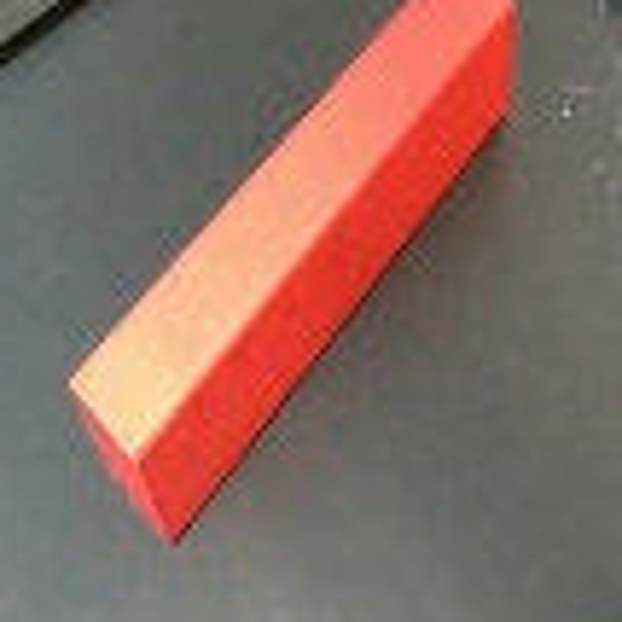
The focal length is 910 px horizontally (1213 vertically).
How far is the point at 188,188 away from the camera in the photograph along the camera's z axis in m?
0.30

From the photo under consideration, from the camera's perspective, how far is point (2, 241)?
11.83 inches

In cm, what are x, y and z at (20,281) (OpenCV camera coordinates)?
(-8.9, -0.7, 29.3)

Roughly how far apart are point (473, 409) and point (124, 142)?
0.14 m

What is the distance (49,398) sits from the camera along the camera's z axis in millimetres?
275

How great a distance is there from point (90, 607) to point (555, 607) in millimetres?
120

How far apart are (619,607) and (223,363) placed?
0.365 ft

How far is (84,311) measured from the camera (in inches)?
11.27

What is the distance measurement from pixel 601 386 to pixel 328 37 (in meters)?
0.14

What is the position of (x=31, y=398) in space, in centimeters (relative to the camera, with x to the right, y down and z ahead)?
(-8.0, 1.8, 27.6)

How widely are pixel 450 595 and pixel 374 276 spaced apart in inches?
2.95

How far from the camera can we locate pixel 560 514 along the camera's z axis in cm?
24.2

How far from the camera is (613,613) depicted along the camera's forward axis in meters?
0.23

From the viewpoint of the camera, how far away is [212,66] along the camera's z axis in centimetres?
32.3

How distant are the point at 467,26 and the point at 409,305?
0.07 m

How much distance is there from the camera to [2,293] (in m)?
0.29

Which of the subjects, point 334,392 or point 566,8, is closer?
point 334,392

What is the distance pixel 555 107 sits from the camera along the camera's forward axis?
0.30 metres

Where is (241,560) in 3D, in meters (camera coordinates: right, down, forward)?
(-0.018, 0.049, 0.248)

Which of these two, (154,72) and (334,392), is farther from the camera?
(154,72)
